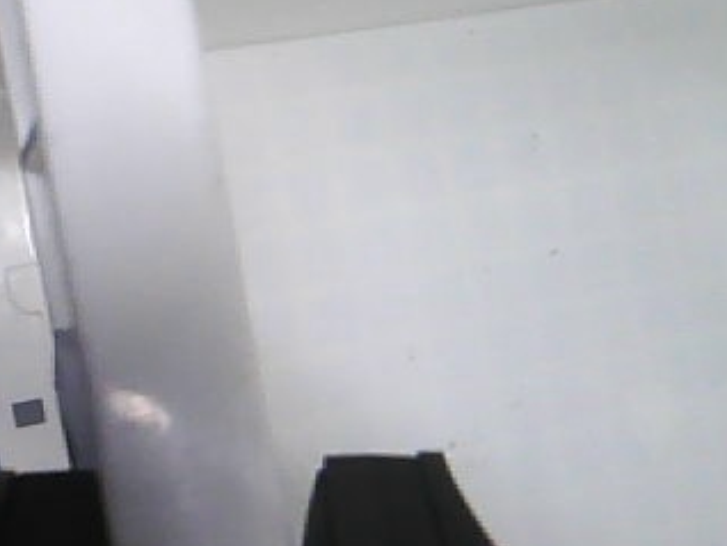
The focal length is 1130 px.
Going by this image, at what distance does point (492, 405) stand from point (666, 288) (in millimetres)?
73

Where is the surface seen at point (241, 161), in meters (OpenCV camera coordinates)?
(-0.036, -0.034, 0.338)

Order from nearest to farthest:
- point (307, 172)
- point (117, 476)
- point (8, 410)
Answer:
point (117, 476) < point (8, 410) < point (307, 172)

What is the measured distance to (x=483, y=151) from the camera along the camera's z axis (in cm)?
36.5

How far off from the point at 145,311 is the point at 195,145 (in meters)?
0.014

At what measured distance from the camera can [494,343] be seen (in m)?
0.361

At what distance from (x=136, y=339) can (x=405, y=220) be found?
0.270 metres

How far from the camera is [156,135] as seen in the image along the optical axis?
89mm

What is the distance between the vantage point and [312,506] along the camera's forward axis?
10.0cm

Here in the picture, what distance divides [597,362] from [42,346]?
180 millimetres

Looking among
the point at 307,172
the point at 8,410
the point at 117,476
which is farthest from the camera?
the point at 307,172

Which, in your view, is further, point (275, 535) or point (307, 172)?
point (307, 172)

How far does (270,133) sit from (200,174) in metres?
0.255

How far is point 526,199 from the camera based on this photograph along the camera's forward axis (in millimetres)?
369

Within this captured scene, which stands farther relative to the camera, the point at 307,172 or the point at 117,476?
the point at 307,172

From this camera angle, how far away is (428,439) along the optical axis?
1.154 ft

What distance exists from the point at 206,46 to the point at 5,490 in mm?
264

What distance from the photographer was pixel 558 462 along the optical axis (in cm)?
36.5

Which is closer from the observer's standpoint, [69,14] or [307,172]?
[69,14]

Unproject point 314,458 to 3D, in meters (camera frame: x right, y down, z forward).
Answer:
(-0.015, 0.055, 0.343)

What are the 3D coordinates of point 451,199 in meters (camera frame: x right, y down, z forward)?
(0.027, -0.023, 0.360)

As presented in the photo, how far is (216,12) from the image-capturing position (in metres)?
0.317

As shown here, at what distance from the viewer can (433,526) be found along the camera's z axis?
3.72 inches
